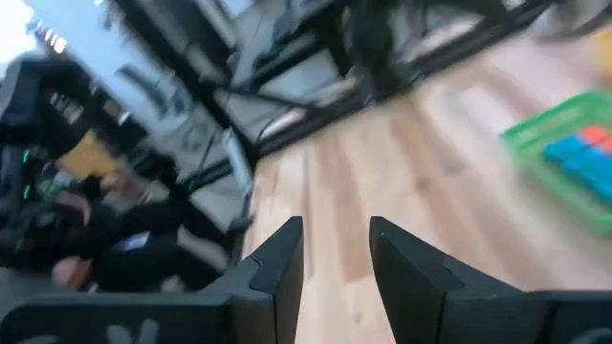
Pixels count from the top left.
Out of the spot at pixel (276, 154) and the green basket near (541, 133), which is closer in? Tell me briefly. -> The green basket near (541, 133), it seems.
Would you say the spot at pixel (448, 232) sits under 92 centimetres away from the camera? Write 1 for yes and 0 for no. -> 1
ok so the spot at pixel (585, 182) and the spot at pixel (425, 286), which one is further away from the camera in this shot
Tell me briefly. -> the spot at pixel (585, 182)
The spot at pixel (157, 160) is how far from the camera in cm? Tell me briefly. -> About 77.4 centimetres from the camera.
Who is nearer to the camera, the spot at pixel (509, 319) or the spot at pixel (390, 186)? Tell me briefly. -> That would be the spot at pixel (509, 319).
